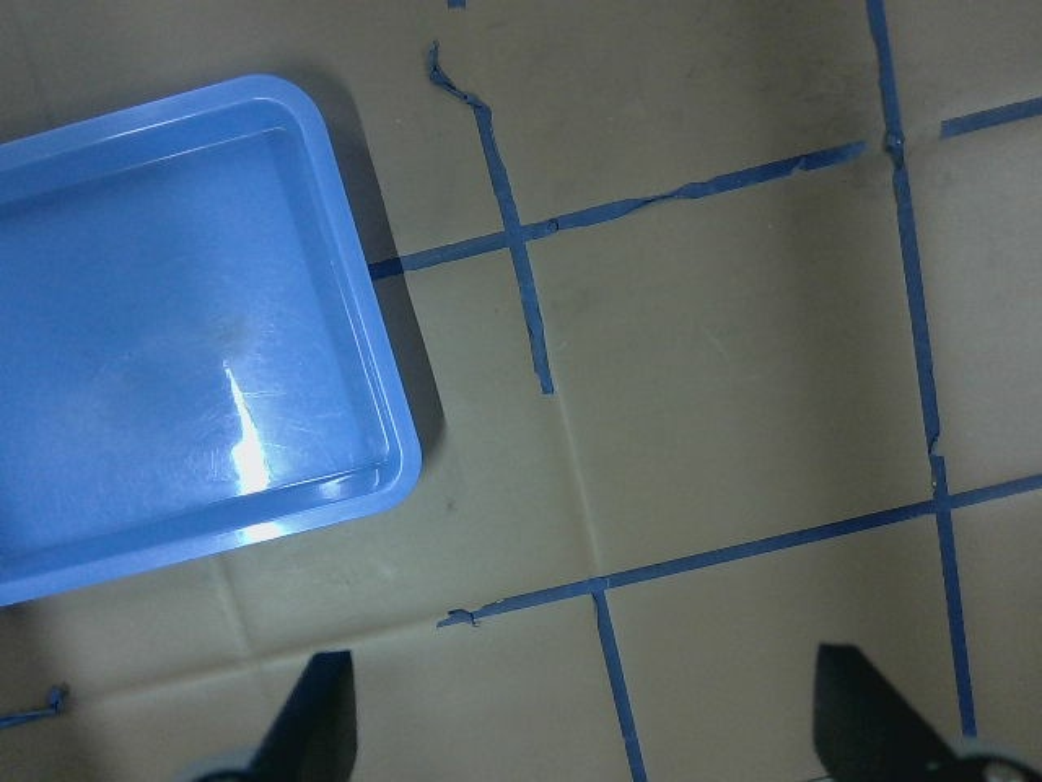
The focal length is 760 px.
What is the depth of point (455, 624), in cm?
52.1
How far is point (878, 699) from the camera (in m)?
0.122
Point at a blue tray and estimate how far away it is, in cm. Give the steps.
Position in the image: (204, 399)
Opposite edges: (107, 117), (216, 551)
Span in the image = √((216 - 107)² + (551 - 117)²) = 447 px
True span ≈ 26.2 cm
Distance from the camera = focal length · true span / span in the image = 760 · 26.2 / 447 = 44.5 cm
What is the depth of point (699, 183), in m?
0.462
